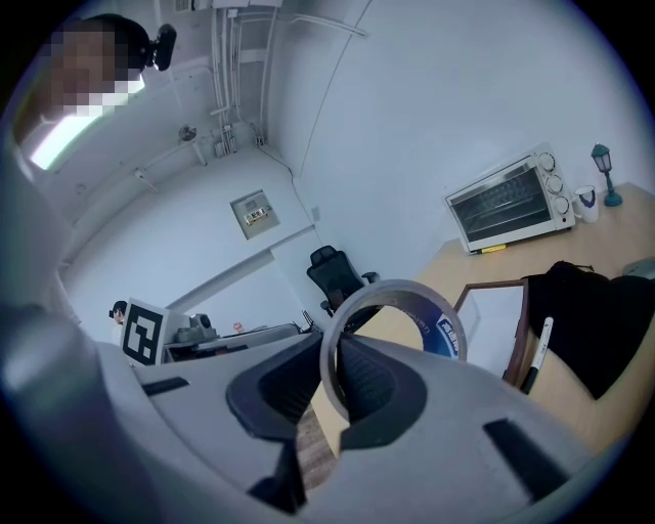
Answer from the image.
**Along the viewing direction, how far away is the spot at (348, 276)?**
182 cm.

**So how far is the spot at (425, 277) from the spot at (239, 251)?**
186 cm.

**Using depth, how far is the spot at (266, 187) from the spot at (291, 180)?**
36 cm.

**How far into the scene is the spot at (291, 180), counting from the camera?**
202 cm.

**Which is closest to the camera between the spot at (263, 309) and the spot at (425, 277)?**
The spot at (425, 277).

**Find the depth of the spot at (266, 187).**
191 cm.

